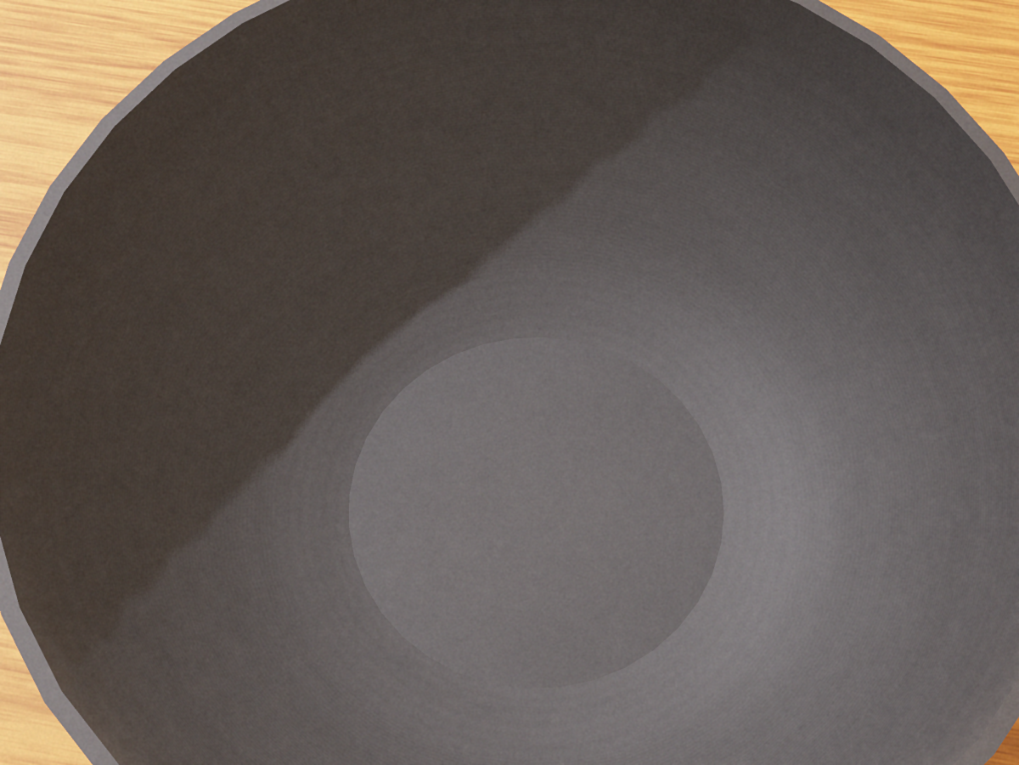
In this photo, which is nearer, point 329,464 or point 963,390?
point 963,390

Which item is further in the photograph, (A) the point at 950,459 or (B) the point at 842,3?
(B) the point at 842,3

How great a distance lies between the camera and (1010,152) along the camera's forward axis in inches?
14.27

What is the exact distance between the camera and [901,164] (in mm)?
305

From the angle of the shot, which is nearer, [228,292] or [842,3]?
[228,292]

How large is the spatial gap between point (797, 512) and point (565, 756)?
0.220 ft

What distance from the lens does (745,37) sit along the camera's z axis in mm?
313

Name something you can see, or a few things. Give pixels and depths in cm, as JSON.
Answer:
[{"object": "bowl", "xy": [520, 397], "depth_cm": 33.4}]

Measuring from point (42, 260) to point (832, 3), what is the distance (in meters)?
0.199

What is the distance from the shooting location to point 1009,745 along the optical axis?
305 millimetres

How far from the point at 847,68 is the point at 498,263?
84mm

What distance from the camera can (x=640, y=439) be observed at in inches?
12.96

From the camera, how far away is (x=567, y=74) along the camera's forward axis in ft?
1.081

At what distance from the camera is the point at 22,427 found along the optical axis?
277mm

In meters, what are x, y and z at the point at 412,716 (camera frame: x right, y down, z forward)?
(-0.018, 0.063, 0.303)

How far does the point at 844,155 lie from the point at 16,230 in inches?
7.14

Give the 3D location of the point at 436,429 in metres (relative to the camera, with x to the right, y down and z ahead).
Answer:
(-0.015, 0.010, 0.331)

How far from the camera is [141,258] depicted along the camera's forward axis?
0.308 meters
